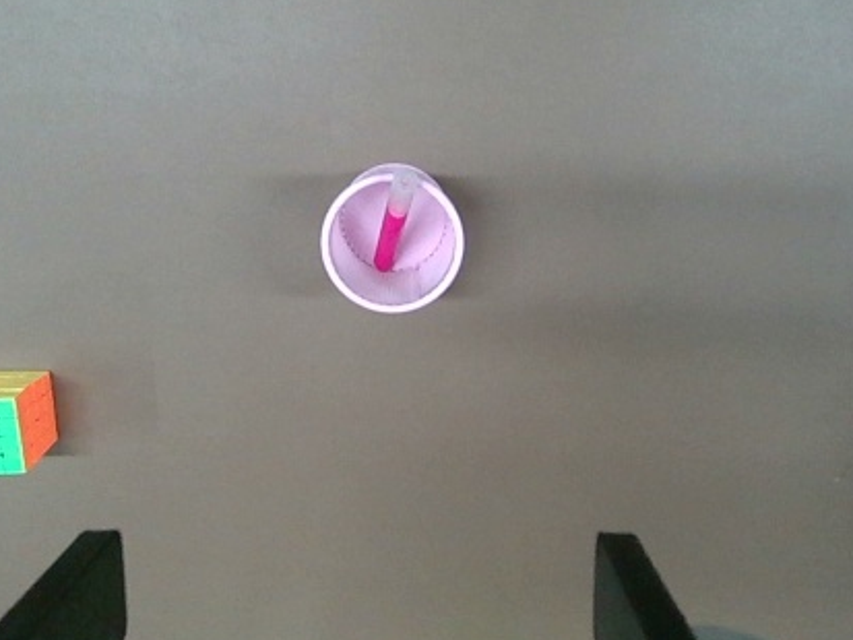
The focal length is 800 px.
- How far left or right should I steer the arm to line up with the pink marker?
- right by 0.004 m
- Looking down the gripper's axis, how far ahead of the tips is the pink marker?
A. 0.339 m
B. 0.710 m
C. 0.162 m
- A.
